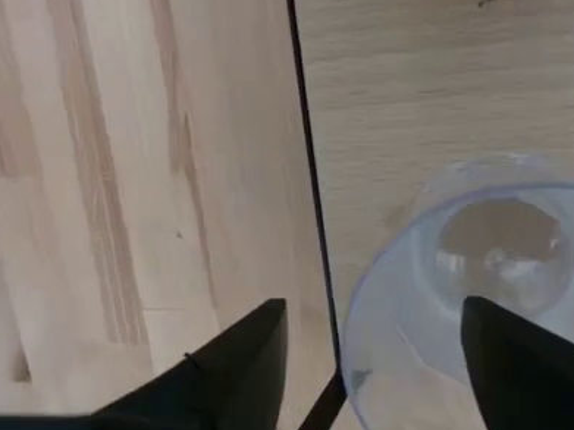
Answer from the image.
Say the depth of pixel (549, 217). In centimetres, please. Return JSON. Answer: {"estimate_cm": 15.4}
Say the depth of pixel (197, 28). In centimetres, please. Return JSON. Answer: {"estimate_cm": 22.7}
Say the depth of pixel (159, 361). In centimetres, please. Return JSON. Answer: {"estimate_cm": 27.7}
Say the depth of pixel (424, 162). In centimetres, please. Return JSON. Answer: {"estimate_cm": 16.3}
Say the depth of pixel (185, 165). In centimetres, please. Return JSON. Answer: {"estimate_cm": 24.4}
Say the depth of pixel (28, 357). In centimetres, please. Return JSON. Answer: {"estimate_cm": 30.8}
